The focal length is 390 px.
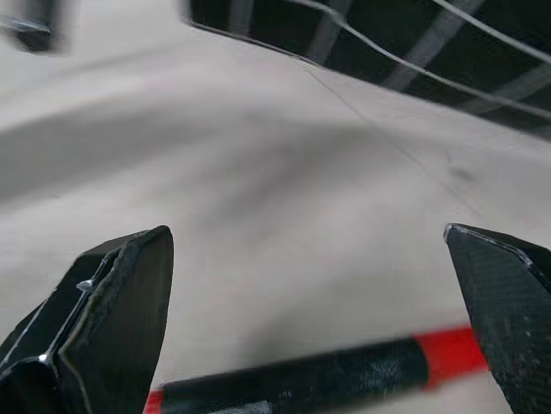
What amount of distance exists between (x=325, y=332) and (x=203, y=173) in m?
0.097

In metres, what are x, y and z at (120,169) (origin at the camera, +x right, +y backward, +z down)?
(-0.079, -0.195, -0.019)

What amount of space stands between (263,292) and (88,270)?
9.3 centimetres

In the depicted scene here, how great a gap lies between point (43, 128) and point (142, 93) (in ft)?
0.197

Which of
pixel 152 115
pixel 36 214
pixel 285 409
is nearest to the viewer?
pixel 285 409

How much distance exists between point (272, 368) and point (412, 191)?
111mm

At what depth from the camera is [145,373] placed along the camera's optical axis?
0.076m

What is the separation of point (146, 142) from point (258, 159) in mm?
63

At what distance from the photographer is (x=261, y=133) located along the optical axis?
21.6 cm

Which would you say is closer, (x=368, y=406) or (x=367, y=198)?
(x=368, y=406)

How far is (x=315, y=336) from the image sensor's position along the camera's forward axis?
14.4cm

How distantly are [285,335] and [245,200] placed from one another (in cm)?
6.7

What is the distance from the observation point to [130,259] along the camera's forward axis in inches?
2.86

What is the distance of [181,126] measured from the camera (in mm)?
217

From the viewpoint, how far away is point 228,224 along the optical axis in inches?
6.88

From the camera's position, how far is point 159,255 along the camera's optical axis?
0.088 m

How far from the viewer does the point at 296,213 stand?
0.180 m

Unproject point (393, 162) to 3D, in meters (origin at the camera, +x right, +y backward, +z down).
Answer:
(0.063, -0.207, -0.023)

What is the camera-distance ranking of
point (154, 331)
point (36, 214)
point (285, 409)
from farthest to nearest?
point (36, 214)
point (285, 409)
point (154, 331)

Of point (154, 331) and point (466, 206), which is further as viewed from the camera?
point (466, 206)

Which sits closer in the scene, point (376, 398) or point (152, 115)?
point (376, 398)

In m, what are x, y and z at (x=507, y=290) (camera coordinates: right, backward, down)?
(0.045, -0.077, 0.016)

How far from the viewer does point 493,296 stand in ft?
0.267
